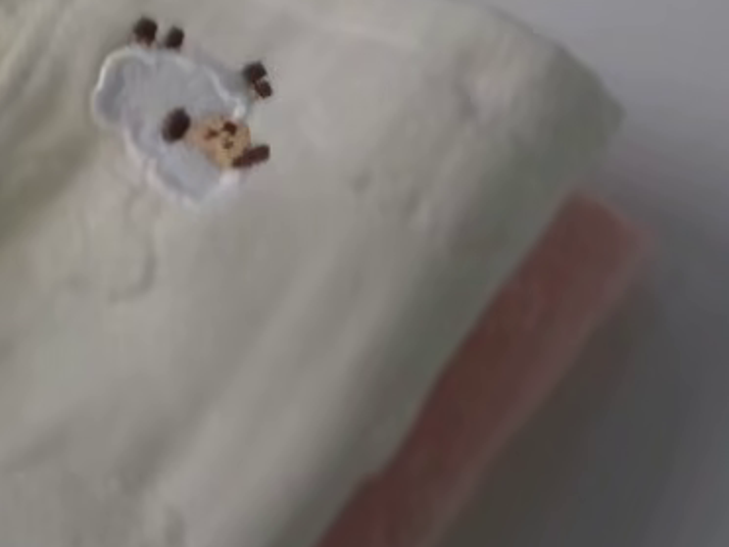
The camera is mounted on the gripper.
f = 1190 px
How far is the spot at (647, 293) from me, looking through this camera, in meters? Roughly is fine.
About 0.28 m.
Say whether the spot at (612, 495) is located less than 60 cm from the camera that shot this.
yes
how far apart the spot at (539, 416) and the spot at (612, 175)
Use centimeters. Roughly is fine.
About 6 cm apart.
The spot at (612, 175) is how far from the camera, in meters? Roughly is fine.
0.30 m, roughly.
